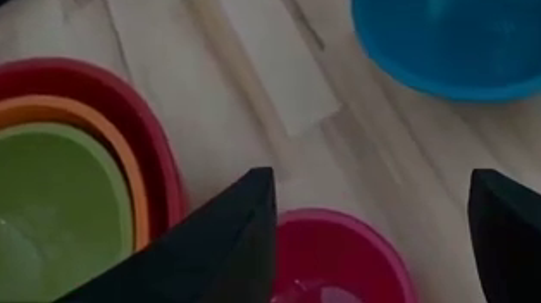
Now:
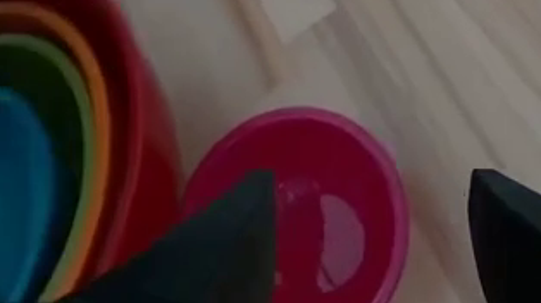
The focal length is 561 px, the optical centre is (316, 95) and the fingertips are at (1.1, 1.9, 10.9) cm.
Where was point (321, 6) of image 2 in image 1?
[326, 104]
